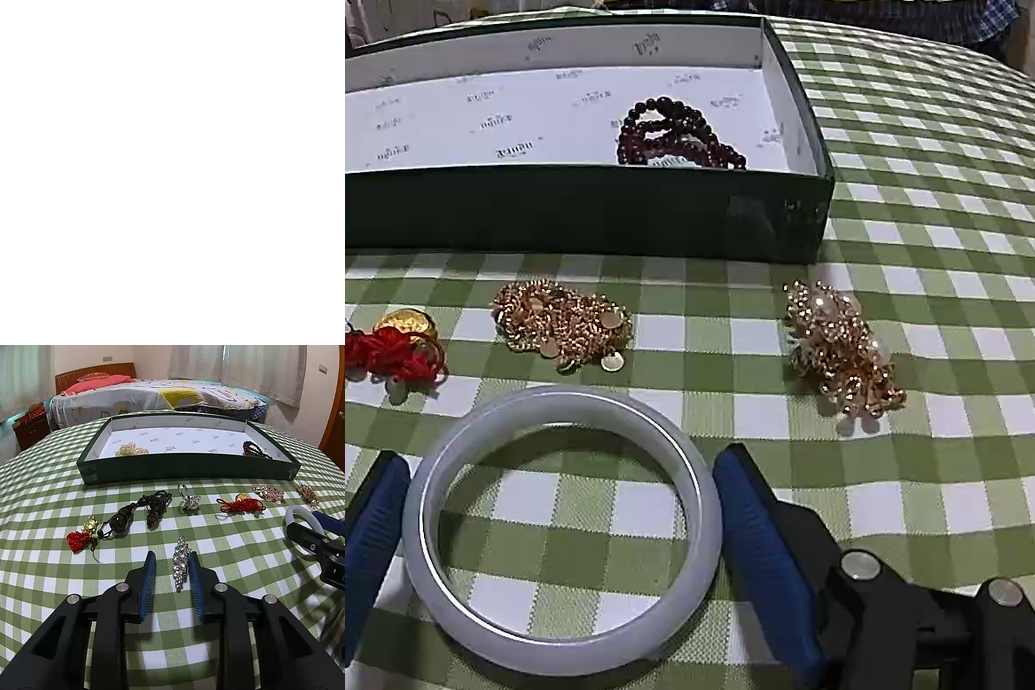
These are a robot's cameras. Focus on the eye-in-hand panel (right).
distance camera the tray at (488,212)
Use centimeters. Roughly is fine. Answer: 18 cm
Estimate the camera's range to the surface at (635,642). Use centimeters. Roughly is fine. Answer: 9 cm
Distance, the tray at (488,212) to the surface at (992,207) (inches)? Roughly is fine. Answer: 9 in
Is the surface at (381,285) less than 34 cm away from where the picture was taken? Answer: Yes
